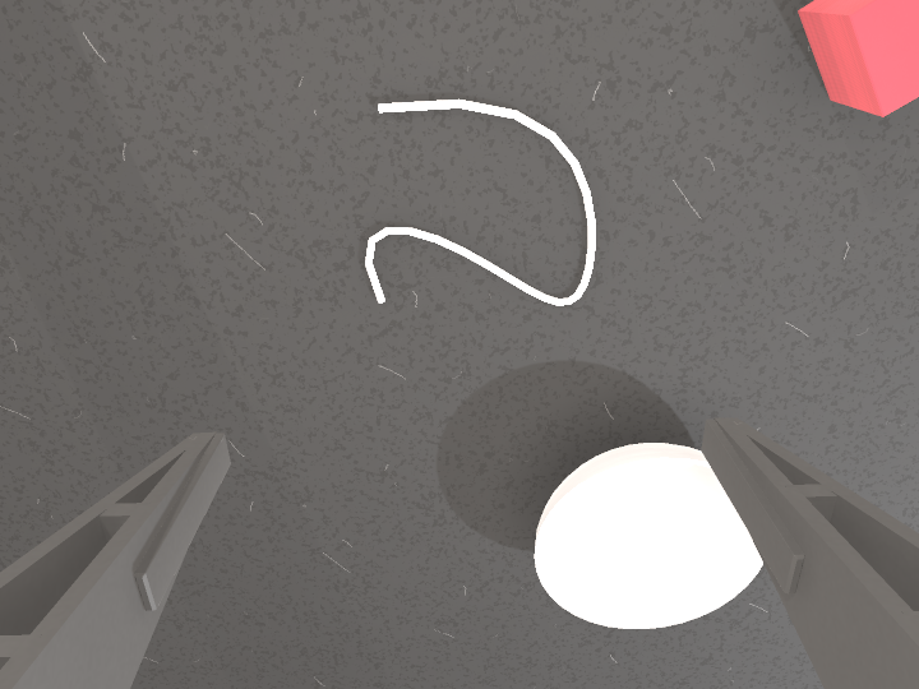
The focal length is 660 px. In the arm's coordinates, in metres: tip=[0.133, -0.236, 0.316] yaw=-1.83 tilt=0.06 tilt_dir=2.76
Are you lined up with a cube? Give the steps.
Cube: pixel (866, 51)
Going straight down, the gripper lands at: (460, 128)
Offset right in the image ≈ 0.160 m
Offset up in the image ≈ 0.033 m
Image right, in the arm's axes = (cos(yaw), sin(yaw)) = (cos(-1.83), sin(-1.83)) = (-0.256, -0.967)
Image up, in the arm's axes = (-sin(yaw), cos(yaw)) = (0.967, -0.256)
Move = offset right · image right + offset up · image up = 0.160 · (-0.256, -0.967) + 0.033 · (0.967, -0.256) = (-0.009, -0.163) m
Goal = tip + move = (0.133, -0.236) + (-0.009, -0.163) = (0.124, -0.399) m
Length of the move = √((-0.009)² + (-0.163)²) = 0.163 m
Lined up (within 0.02 m)? 0.163 ≥ 0.02, so no
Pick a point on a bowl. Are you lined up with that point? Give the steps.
Bowl: pixel (643, 539)
Going straight down, the gripper lands at: (460, 128)
Offset right in the image ≈ 0.115 m
Offset up in the image ≈ -0.266 m
Image right, in the arm's axes = (cos(yaw), sin(yaw)) = (cos(-1.83), sin(-1.83)) = (-0.256, -0.967)
Image up, in the arm's axes = (-sin(yaw), cos(yaw)) = (0.967, -0.256)
Move = offset right · image right + offset up · image up = 0.115 · (-0.256, -0.967) + (-0.266) · (0.967, -0.256) = (-0.287, -0.043) m
Goal = tip + move = (0.133, -0.236) + (-0.287, -0.043) = (-0.154, -0.279) m
Length of the move = √((-0.287)² + (-0.043)²) = 0.290 m
Lined up (within 0.02 m)? 0.290 ≥ 0.02, so no
